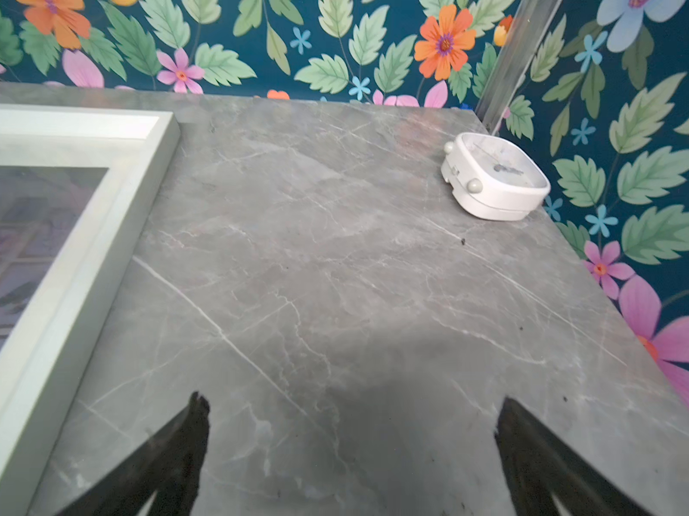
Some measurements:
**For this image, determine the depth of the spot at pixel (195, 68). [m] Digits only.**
0.394

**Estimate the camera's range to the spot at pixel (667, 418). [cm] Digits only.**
19.2

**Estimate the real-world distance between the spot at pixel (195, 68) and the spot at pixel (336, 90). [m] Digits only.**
0.196

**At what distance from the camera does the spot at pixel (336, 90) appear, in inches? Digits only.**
16.9

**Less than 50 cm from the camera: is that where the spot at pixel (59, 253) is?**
Yes

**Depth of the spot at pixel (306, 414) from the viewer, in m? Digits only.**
0.176

